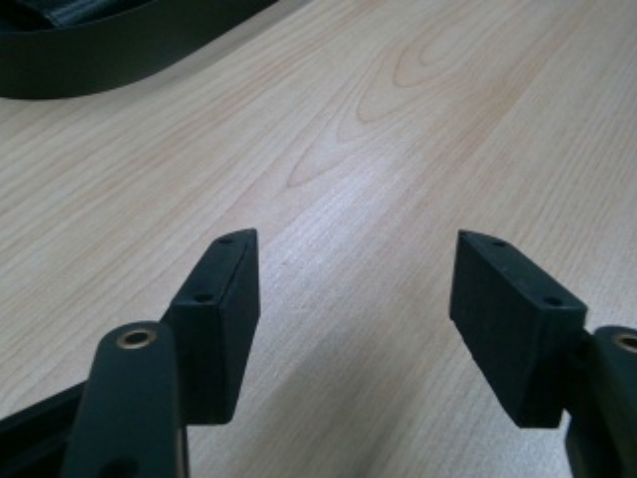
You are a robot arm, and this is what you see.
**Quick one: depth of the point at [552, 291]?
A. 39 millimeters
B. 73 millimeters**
B

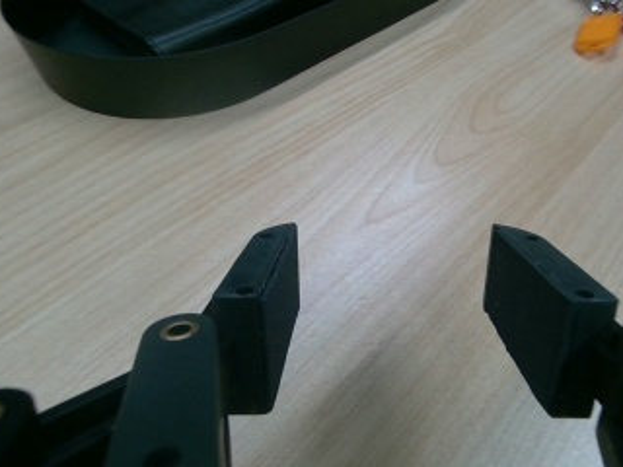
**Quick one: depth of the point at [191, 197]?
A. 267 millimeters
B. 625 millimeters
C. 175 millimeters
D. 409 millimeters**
C

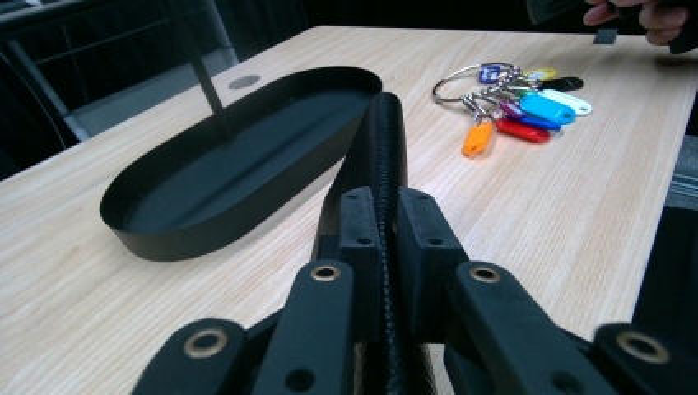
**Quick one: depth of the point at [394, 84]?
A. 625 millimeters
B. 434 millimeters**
B

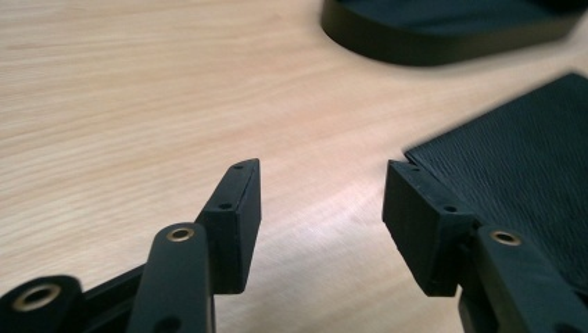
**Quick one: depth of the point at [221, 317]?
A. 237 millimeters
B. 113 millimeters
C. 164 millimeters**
B

